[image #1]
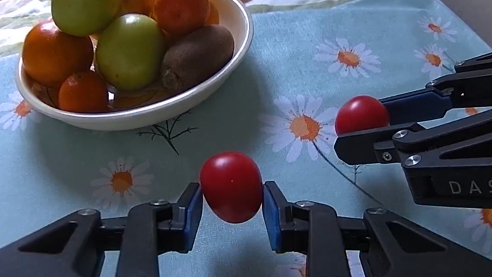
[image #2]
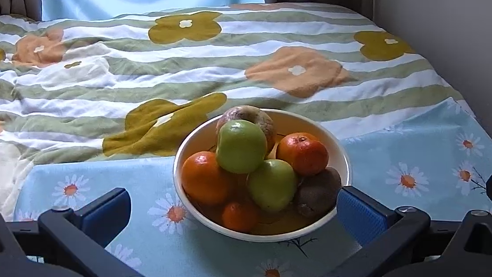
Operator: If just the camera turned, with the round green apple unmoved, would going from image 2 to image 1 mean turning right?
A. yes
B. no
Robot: A.
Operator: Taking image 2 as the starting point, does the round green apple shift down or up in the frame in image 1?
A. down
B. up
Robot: B.
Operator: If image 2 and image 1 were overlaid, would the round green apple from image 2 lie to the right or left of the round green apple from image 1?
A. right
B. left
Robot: A.
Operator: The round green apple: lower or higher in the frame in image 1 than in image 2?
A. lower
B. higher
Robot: B.
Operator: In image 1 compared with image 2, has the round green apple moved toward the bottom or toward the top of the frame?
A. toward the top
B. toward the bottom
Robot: A.
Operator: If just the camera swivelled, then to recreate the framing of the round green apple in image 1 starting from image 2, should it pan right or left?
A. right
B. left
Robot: A.
